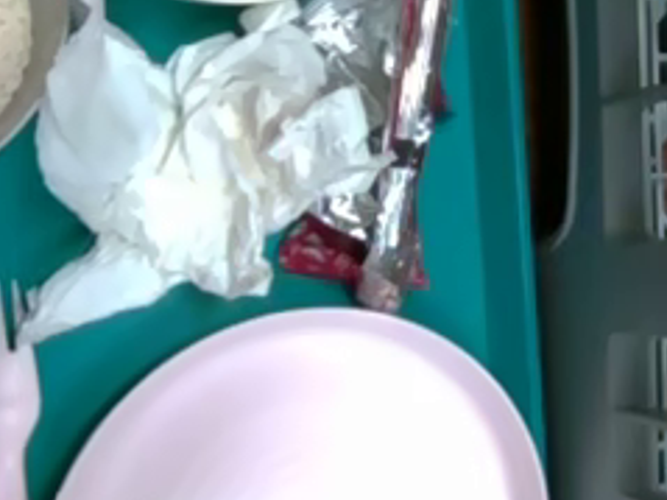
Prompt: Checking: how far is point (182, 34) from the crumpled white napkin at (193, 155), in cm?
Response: The distance separating point (182, 34) and the crumpled white napkin at (193, 155) is roughly 5.4 centimeters.

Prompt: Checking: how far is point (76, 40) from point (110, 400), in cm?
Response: The distance separating point (76, 40) and point (110, 400) is roughly 12.6 centimeters.

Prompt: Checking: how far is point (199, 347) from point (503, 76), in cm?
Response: The distance separating point (199, 347) and point (503, 76) is roughly 15.6 centimeters.

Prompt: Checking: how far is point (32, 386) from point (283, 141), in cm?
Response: The distance separating point (32, 386) and point (283, 141) is roughly 11.6 centimeters.

